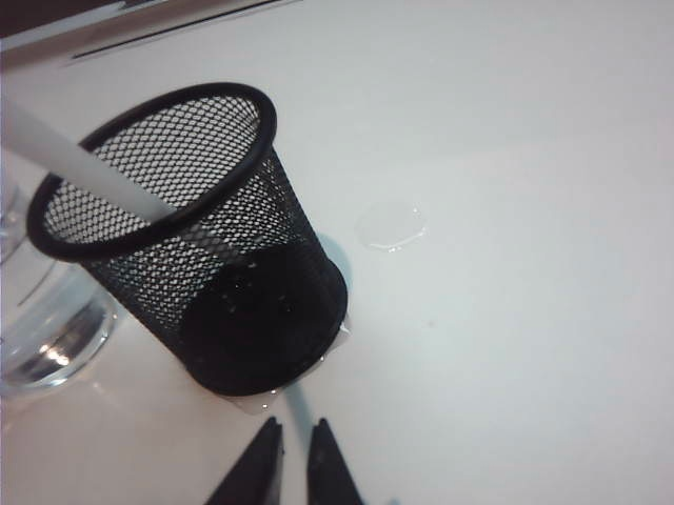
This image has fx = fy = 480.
Which would the camera see as farther away: point (42, 306) or point (237, 231)?

Point (42, 306) lies farther out.

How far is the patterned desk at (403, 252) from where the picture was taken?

The camera can't see the patterned desk from here.

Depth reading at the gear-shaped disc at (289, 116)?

This photo doesn't show any gear-shaped disc.

is the desk at (527, 210) further away than 40 cm from cam

no

Please identify which of point (310, 480) and point (275, 52) is nearest the camera.

Point (310, 480), I think.

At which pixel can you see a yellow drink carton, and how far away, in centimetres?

No yellow drink carton in view, so I can't say.

